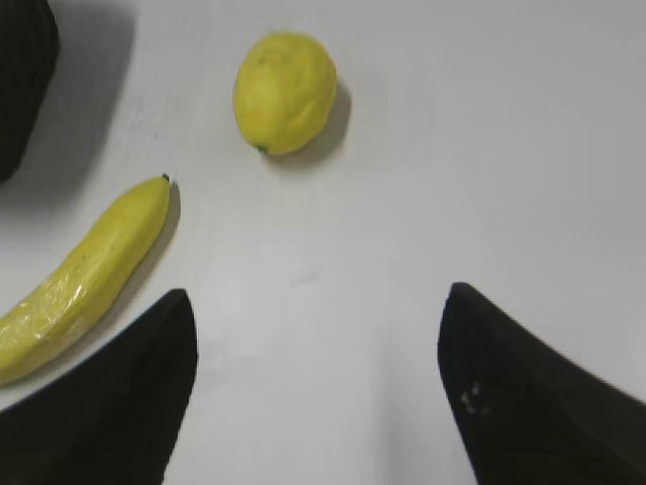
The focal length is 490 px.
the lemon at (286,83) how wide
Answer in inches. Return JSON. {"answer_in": 2.1}
